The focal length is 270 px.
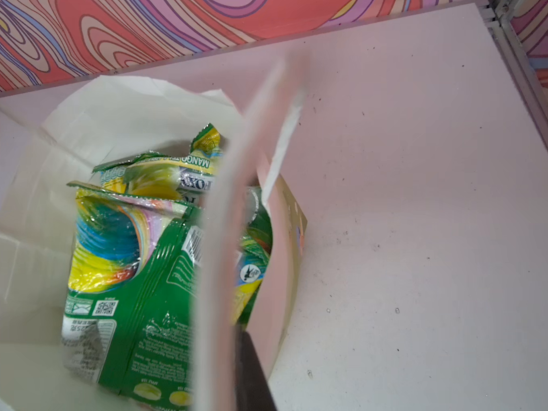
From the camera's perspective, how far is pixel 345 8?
1.704ft

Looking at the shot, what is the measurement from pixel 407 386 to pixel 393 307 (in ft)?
0.245

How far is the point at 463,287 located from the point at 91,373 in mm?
386

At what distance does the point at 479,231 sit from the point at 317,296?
21.1 centimetres

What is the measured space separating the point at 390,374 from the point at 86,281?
1.079 feet

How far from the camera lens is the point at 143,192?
18.8 cm

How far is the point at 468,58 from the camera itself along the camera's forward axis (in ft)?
1.523

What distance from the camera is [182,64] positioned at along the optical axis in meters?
0.533

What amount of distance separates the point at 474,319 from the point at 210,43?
601 millimetres

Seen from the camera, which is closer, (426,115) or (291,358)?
(291,358)

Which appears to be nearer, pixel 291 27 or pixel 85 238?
pixel 85 238

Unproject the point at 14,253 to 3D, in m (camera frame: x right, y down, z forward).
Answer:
(-0.189, 0.033, 0.170)

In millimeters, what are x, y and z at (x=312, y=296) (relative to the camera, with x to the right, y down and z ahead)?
(45, 109, 364)

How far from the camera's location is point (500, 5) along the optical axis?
20.38 inches

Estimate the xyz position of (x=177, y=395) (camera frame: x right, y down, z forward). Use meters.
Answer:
(-0.065, 0.118, 0.176)

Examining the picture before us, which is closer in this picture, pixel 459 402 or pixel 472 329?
pixel 459 402

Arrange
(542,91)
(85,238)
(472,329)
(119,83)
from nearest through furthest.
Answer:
(85,238)
(119,83)
(472,329)
(542,91)

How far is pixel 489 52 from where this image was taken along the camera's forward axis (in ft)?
1.523

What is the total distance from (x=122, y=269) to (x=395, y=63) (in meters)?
0.505

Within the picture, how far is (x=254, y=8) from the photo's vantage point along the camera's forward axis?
49.6 cm

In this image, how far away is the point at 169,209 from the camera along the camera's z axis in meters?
0.159

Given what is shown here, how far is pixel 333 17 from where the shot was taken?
53.0 cm

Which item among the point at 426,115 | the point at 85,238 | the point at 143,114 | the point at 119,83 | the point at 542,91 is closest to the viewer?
the point at 85,238
